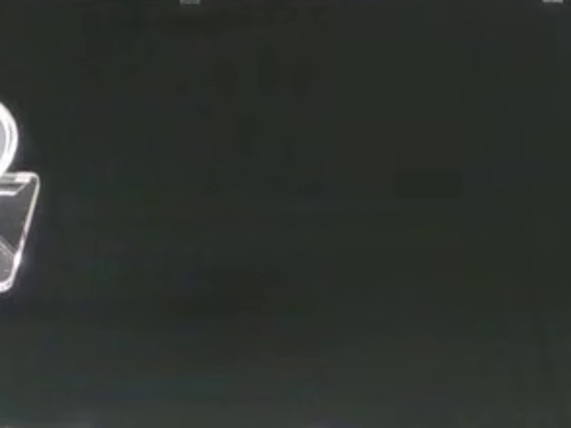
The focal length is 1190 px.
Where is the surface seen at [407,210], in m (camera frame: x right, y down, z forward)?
(0.082, -0.003, 0.802)

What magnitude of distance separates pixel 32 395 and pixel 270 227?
0.649 ft

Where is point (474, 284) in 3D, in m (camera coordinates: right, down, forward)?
(0.118, 0.044, 0.743)

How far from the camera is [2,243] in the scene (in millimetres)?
488

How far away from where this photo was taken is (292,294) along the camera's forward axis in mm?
737

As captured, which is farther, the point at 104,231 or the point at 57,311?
the point at 104,231

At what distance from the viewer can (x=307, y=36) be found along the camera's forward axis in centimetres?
98.4

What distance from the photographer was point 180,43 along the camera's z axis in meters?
0.977

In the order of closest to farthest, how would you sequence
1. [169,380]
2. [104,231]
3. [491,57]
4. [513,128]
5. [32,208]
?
[32,208] < [169,380] < [104,231] < [513,128] < [491,57]

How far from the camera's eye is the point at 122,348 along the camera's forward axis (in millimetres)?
702

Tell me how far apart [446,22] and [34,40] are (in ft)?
1.108

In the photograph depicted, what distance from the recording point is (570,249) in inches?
30.22

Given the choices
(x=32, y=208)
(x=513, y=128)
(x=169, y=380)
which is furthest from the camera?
(x=513, y=128)

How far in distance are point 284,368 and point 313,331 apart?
1.37 inches

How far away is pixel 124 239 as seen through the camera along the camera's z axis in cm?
78.2

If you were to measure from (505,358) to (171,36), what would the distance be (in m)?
0.435

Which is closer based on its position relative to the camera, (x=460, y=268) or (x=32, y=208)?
(x=32, y=208)

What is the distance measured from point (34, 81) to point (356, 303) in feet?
1.146

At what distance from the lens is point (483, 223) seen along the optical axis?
2.593 ft

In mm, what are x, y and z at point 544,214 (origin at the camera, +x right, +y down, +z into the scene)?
(174, 0, 797)

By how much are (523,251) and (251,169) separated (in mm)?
201

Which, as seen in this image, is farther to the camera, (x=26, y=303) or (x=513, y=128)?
(x=513, y=128)

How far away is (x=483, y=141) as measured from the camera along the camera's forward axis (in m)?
0.865
